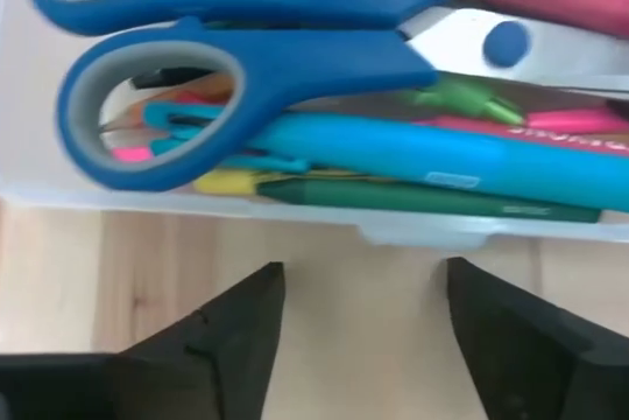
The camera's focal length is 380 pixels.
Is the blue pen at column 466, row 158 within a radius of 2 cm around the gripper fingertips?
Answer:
no
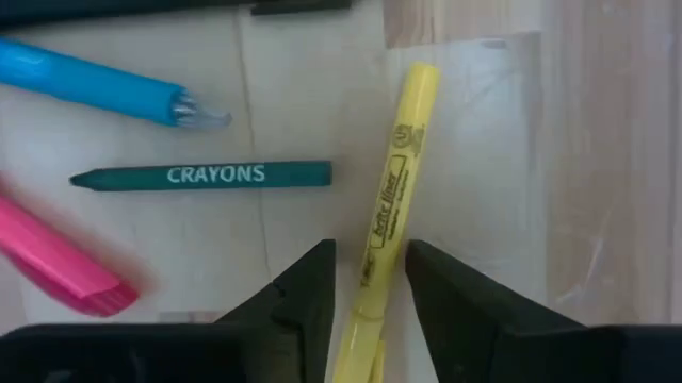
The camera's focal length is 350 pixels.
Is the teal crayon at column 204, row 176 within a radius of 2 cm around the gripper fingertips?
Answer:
no
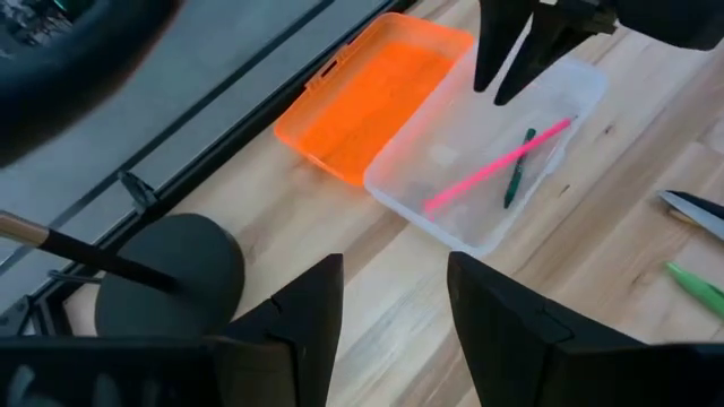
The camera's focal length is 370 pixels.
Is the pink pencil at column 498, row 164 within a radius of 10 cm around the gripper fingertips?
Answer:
no
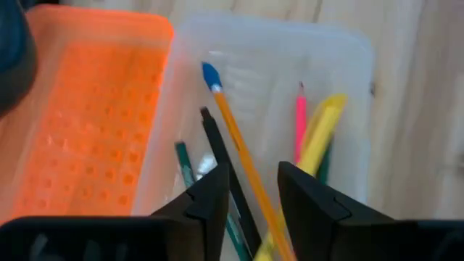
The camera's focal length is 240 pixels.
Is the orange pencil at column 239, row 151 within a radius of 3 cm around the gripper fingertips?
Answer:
no
